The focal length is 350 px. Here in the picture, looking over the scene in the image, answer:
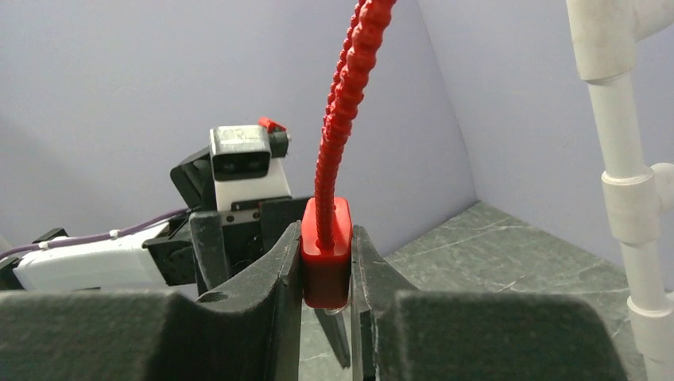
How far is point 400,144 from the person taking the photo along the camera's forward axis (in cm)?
84.9

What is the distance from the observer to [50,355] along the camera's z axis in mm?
30

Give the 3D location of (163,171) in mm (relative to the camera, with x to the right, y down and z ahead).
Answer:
(-384, -36, 732)

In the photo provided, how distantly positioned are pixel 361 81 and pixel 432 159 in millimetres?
848

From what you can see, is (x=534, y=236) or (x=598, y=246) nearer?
(x=598, y=246)

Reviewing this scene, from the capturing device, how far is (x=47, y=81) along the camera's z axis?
0.64m

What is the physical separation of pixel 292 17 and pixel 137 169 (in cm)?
45.3

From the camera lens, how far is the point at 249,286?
8.1 centimetres

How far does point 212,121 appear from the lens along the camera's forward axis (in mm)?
729

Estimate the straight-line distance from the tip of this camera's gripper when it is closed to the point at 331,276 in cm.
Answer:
6.1

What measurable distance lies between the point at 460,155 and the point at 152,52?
29.30 inches

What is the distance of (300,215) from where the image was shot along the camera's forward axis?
27.9 centimetres

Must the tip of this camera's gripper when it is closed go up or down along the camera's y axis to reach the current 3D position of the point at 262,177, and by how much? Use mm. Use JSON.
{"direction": "up", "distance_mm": 28}

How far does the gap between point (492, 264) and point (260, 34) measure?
2.215 ft

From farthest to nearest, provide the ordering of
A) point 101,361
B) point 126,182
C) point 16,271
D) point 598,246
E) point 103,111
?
point 126,182 → point 103,111 → point 598,246 → point 16,271 → point 101,361

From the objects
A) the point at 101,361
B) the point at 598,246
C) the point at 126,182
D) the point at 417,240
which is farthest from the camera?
the point at 417,240

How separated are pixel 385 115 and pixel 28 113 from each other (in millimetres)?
720

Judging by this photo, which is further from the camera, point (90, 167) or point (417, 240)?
point (417, 240)

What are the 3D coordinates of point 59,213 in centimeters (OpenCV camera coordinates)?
(-58.4, 5.0, 70.2)

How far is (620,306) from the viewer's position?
0.53m

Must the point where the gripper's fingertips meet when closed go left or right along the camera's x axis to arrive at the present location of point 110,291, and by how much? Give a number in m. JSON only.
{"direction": "left", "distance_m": 0.018}

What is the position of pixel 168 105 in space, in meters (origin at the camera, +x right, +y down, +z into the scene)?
(-0.358, -0.170, 0.700)

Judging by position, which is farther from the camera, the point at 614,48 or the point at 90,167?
the point at 90,167

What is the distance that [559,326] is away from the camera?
0.03m

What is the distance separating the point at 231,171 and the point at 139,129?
1.846 ft

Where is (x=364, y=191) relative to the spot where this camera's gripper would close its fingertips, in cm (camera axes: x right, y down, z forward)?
(5.8, -1.2, 70.9)

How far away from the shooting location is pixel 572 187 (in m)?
0.61
